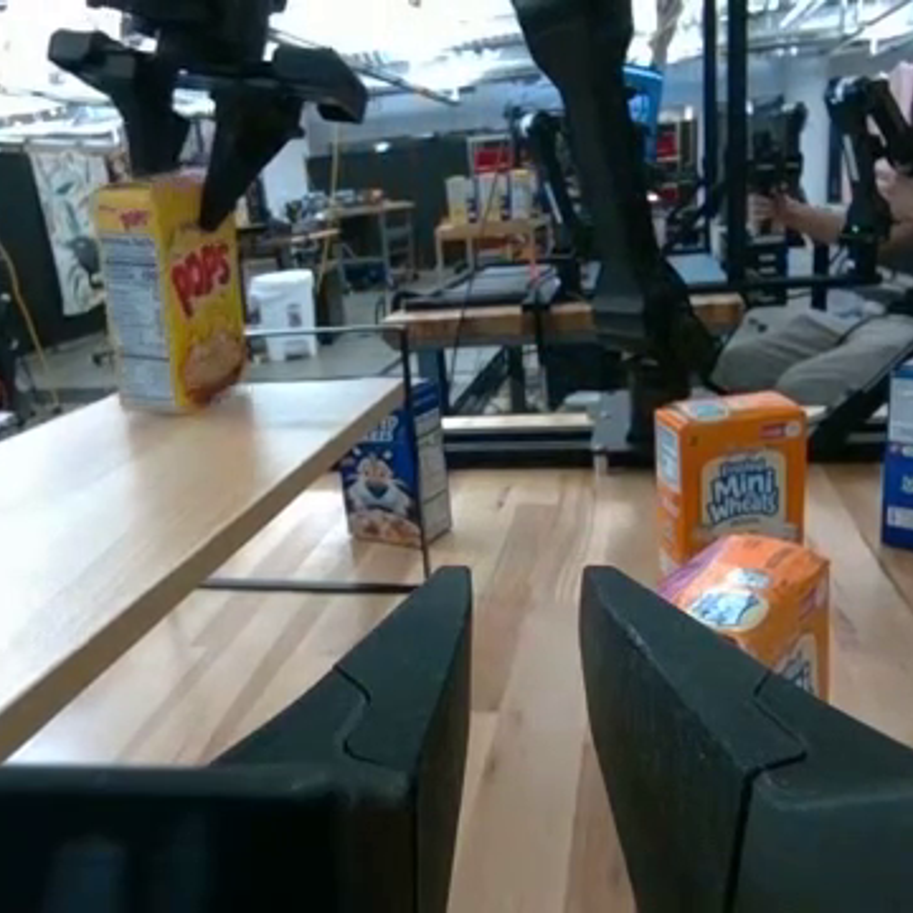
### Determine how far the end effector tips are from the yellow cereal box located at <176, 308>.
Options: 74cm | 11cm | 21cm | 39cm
39cm

